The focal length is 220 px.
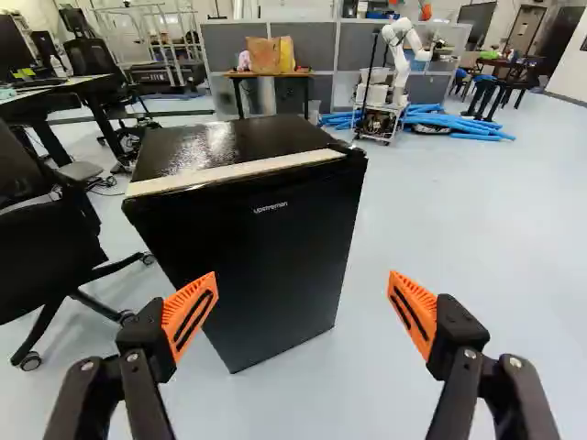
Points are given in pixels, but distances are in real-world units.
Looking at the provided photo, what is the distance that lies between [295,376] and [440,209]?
1.608 meters

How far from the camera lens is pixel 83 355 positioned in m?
0.894

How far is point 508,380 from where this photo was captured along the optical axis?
0.093 meters

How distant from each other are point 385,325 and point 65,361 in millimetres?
1392

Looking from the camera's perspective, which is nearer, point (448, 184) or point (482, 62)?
point (448, 184)

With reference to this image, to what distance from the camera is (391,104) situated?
8.466ft

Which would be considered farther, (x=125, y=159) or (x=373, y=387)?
(x=125, y=159)

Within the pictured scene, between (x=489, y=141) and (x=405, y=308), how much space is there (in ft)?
12.942

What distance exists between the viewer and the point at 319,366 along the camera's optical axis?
88.1 cm

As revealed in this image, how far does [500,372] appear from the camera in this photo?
0.099 meters

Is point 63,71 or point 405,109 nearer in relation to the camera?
point 63,71

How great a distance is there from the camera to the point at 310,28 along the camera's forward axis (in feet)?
8.165

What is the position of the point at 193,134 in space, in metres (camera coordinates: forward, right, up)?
(0.578, -0.292, 0.255)

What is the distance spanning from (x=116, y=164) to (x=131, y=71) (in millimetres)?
3874

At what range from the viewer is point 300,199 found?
455 mm

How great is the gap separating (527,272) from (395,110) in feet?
6.937

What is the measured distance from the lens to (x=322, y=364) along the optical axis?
88.6 centimetres

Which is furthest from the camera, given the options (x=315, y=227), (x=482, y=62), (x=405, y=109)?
(x=482, y=62)

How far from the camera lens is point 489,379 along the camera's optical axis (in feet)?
0.330

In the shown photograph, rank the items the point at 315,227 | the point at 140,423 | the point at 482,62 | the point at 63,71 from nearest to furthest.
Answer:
1. the point at 140,423
2. the point at 315,227
3. the point at 63,71
4. the point at 482,62

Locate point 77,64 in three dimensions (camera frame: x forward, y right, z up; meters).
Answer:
(1.830, -2.000, 1.468)

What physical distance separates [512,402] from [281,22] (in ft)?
11.159

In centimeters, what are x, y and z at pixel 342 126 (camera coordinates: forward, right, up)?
(317.5, 58.0, 151.2)
